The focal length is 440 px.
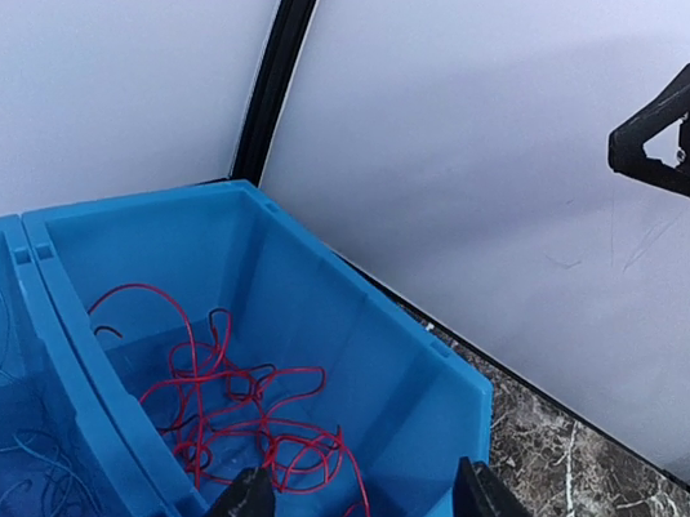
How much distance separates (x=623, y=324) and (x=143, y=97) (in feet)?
1.77

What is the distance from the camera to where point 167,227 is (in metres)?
0.24

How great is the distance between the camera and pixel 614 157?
0.487ft

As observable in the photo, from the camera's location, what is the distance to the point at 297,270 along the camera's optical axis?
259 mm

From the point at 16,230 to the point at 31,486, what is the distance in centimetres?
13.2

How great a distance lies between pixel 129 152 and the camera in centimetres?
41.8

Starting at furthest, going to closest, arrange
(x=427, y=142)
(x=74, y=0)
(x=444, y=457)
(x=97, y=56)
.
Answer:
(x=427, y=142) > (x=97, y=56) > (x=74, y=0) > (x=444, y=457)

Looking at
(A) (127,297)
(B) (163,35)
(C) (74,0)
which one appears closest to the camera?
(A) (127,297)

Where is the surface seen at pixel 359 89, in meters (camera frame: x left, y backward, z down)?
(-0.015, -0.472, -0.189)

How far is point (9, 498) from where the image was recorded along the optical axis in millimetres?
158

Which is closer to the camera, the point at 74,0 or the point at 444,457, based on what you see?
the point at 444,457

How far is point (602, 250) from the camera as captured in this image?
383mm

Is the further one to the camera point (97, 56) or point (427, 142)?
point (427, 142)

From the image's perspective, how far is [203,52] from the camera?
422mm

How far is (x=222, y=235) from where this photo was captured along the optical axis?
273 mm

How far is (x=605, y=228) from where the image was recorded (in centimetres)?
37.6

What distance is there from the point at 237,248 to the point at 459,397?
0.547ft

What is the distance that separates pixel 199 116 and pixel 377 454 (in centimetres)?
40.7

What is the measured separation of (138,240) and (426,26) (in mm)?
352

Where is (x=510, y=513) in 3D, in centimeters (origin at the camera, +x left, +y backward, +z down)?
(-3.0, -6.8, 4.7)

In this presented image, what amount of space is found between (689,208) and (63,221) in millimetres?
478

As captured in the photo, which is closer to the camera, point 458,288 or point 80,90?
point 80,90

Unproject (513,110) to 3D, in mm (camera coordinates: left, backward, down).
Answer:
(-163, -390, -143)
